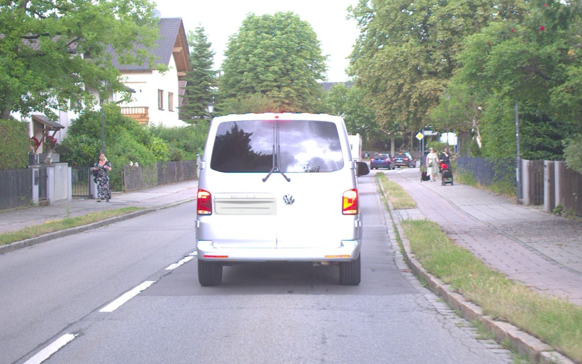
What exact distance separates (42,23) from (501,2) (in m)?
37.3

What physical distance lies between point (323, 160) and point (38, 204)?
2106 cm

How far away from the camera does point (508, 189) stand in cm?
3707

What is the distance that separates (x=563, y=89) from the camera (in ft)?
67.2

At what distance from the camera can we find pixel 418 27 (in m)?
62.9

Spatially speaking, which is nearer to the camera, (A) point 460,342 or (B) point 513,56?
(A) point 460,342

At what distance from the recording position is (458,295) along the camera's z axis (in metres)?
12.1

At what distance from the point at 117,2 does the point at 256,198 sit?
20.0 m

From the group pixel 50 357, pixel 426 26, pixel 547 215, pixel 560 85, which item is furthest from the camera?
pixel 426 26

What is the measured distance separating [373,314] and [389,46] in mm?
55476

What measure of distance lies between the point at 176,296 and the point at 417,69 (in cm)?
4952

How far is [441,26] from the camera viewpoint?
61.4 m

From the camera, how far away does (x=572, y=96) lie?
19.4 meters

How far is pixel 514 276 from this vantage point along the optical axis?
13.4m

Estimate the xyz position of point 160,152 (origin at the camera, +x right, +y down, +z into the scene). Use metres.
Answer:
(-5.51, -1.25, 50.82)

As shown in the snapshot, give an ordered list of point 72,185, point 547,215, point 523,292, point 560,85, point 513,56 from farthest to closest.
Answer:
point 72,185 → point 547,215 → point 560,85 → point 513,56 → point 523,292

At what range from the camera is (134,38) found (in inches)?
1310

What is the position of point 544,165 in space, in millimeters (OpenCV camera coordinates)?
(6368, -419, 30223)

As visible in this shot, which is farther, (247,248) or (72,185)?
(72,185)

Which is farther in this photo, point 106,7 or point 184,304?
point 106,7

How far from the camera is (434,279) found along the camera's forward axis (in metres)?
14.2

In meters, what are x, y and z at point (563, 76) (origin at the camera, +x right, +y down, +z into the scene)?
(4.46, -1.71, 19.71)

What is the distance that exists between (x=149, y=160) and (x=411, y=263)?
106 ft
